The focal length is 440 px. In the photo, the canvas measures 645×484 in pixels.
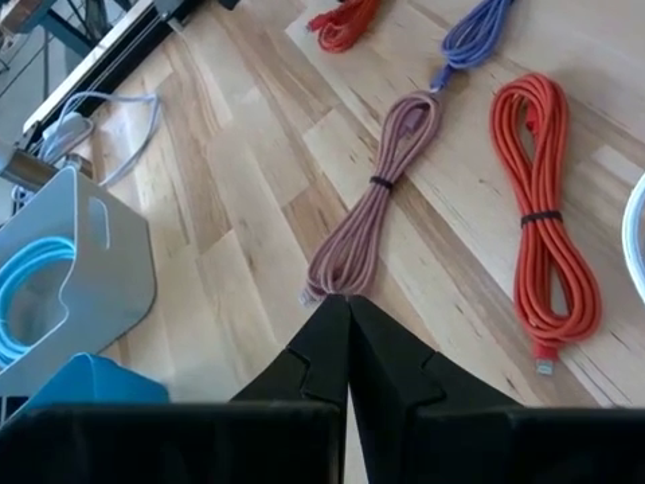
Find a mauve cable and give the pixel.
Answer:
[384, 188]

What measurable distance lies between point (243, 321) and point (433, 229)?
5.84 inches

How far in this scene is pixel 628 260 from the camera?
0.19 meters

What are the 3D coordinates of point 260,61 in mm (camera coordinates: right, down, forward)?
(-64, -183, 441)

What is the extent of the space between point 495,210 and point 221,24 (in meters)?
0.42

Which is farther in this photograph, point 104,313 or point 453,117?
point 104,313

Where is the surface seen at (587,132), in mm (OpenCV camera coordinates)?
(144, -60, 239)

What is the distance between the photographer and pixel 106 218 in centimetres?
37.0

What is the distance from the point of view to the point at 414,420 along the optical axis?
58mm

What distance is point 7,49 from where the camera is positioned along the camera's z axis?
14.918 feet

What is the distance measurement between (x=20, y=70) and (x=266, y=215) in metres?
4.79

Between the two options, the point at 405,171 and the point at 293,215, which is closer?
the point at 405,171

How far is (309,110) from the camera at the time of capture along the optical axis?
369mm

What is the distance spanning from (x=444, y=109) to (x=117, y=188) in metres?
0.37

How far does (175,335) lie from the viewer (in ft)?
1.13

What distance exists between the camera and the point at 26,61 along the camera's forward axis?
155.84 inches

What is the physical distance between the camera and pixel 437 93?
0.30 m

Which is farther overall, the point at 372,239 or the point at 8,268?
the point at 8,268
